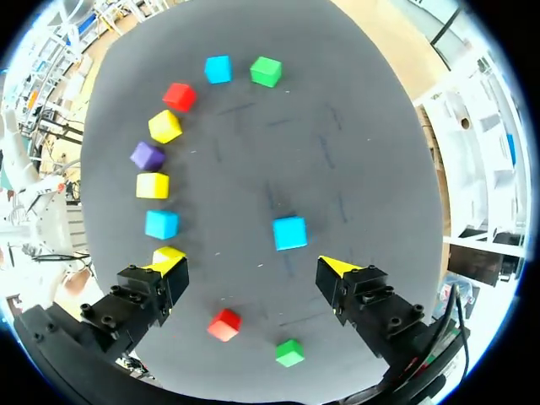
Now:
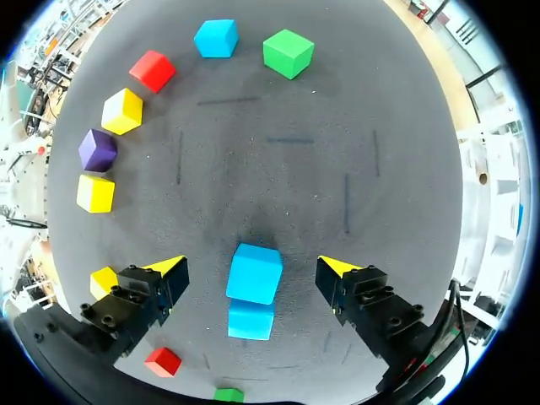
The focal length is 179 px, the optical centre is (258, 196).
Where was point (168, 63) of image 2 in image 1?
[192, 90]
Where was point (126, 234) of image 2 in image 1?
[182, 209]
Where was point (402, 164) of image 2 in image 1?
[356, 120]
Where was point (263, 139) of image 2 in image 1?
[265, 126]
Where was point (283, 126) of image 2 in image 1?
[274, 116]
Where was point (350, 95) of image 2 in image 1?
[310, 88]
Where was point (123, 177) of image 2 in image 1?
[175, 170]
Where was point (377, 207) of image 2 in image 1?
[345, 149]
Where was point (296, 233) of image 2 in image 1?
[298, 174]
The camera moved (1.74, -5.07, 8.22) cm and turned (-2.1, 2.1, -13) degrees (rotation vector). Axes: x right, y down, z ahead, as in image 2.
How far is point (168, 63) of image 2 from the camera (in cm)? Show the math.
Same point in image 1: (192, 90)
Lens distortion: too large to triangulate
Depth ≈ 11.4 cm
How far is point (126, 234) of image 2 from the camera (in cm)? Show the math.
Same point in image 1: (182, 209)
Lens distortion: too large to triangulate
Depth ≈ 13.3 cm
